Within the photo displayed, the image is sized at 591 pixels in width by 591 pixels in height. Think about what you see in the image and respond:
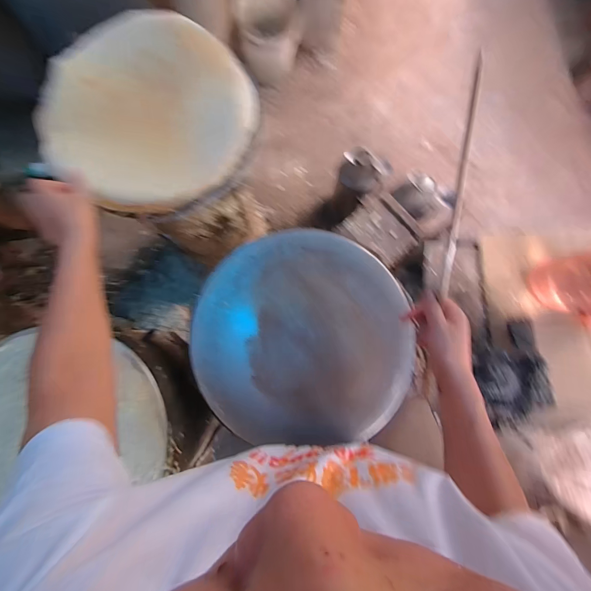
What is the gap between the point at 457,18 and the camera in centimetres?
158.6

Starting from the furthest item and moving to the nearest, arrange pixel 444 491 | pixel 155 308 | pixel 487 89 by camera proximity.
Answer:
pixel 487 89
pixel 155 308
pixel 444 491

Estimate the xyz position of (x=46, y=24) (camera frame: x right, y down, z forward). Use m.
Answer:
(-0.886, -0.965, 1.115)

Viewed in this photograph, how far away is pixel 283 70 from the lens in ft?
4.828

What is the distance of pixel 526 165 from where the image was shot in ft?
4.557

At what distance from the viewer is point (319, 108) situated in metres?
1.530

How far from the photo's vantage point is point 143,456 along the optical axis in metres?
0.473

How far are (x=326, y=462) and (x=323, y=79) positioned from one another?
168.5 cm

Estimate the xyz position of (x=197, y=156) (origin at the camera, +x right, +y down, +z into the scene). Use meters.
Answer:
(-0.174, -0.247, 0.554)

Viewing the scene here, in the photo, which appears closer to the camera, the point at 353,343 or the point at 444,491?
the point at 444,491

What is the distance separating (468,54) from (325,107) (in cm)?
81.9

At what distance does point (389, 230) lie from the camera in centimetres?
102.8

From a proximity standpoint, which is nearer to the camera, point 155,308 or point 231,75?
point 231,75

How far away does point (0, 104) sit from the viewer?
140.3cm

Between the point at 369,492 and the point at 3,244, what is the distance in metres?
1.743

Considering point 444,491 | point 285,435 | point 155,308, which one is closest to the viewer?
point 444,491

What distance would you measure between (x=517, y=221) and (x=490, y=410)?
1.181 meters

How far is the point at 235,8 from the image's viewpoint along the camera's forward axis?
1257 millimetres

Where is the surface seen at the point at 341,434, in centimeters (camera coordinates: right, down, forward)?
(7.6, 22.6, 51.1)

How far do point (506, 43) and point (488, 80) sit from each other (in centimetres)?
15.9

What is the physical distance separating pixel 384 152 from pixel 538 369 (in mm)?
1250

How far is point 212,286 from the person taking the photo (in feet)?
1.785
